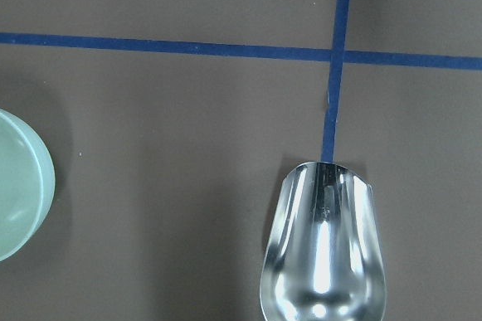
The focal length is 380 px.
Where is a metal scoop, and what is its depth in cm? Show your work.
Location: (323, 280)
Opposite edges: (266, 250), (379, 250)
Apparent size = 379 − 266 = 113 px
Actual size ≈ 9.1 cm
Depth = focal length × actual size ÷ apparent size = 380 × 9.1 ÷ 113 = 30.6 cm
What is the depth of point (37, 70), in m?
0.349
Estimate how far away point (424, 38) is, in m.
0.308
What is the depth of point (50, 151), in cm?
35.5
